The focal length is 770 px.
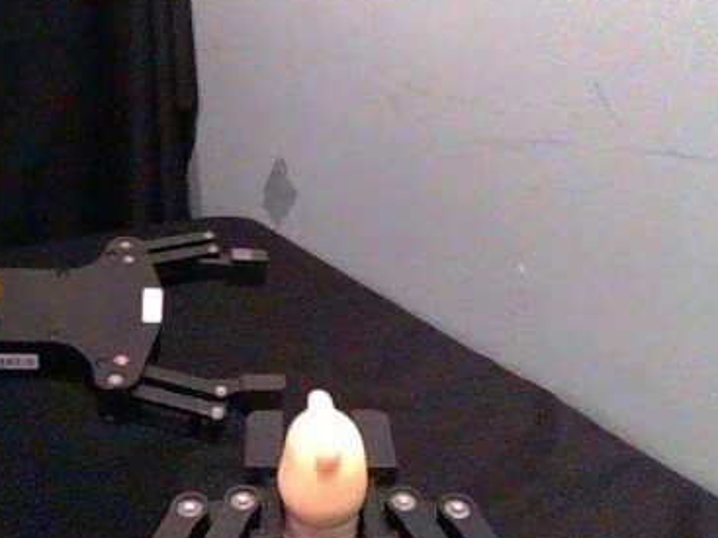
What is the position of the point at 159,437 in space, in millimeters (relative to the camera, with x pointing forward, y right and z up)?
(472, -122, -102)

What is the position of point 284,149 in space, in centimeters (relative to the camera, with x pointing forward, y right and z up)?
(78.3, -7.7, 12.3)

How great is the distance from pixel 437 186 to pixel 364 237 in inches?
4.58

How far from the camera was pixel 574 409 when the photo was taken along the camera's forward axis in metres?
0.52

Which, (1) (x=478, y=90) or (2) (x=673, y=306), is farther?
(1) (x=478, y=90)

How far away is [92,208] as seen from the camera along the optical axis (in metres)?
0.97

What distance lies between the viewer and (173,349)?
1.903ft

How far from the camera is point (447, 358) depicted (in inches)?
22.66

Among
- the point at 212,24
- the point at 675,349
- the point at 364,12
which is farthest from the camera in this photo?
the point at 212,24

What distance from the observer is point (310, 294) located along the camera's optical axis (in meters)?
0.68

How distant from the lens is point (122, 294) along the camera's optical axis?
0.33 meters

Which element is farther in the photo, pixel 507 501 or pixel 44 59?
pixel 44 59

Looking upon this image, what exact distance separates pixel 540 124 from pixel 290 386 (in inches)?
9.48

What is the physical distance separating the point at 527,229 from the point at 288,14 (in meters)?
0.34

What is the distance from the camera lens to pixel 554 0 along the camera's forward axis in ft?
1.55

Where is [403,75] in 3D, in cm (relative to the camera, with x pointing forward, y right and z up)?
(60.4, 3.5, 15.3)

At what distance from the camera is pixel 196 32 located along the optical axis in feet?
2.96

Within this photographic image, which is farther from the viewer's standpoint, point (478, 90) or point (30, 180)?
point (30, 180)

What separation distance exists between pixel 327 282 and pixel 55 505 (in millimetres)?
342

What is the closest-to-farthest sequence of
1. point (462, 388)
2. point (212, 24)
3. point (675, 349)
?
1. point (675, 349)
2. point (462, 388)
3. point (212, 24)

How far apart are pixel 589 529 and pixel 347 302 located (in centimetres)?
29.6

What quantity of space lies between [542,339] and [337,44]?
31.0 cm

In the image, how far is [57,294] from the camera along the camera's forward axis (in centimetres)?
32.5
